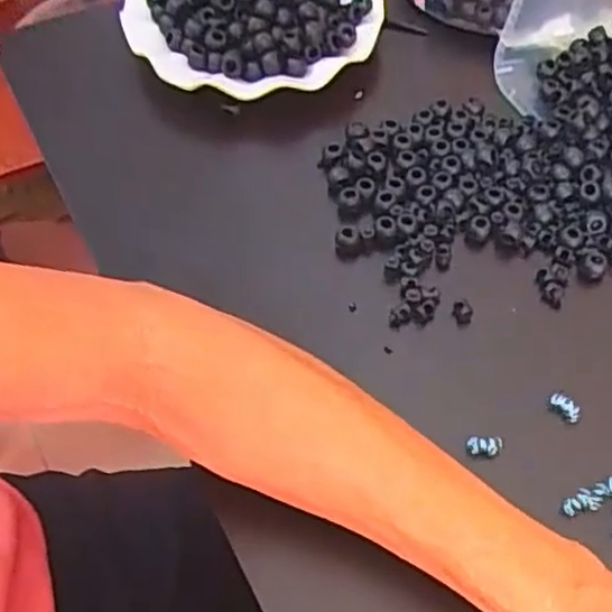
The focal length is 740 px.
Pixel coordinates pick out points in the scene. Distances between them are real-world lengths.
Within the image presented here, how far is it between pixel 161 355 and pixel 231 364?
0.029 meters

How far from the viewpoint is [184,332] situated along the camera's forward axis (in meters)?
0.326

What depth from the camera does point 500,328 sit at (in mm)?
427

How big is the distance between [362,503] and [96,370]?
12.3 centimetres

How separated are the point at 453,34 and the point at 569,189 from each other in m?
0.202

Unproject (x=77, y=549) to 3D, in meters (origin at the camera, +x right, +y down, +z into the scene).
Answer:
(-0.187, 0.205, 0.620)

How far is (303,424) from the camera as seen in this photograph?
309 millimetres

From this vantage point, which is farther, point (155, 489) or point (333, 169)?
point (155, 489)

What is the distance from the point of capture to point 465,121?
51.4 cm

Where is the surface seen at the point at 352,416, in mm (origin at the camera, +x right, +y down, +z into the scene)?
(21, 48, 310)

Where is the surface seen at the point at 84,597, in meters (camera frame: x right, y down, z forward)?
(-0.183, 0.246, 0.620)

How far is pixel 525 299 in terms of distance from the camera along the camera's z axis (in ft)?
1.437

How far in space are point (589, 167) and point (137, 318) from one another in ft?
1.026

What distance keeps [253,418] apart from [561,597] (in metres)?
0.145

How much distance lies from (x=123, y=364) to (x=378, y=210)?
0.219 meters

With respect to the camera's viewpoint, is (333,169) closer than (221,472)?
No

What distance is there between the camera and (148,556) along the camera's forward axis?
0.625 meters

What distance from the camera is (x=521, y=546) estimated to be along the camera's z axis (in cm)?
29.1

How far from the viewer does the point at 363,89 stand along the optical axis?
55.3 centimetres

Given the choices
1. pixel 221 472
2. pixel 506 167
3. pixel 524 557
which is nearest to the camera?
pixel 524 557

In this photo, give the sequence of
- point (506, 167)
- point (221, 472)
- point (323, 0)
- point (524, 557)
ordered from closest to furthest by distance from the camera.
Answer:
point (524, 557) → point (221, 472) → point (506, 167) → point (323, 0)

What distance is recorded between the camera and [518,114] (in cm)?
52.2

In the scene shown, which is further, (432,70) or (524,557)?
(432,70)
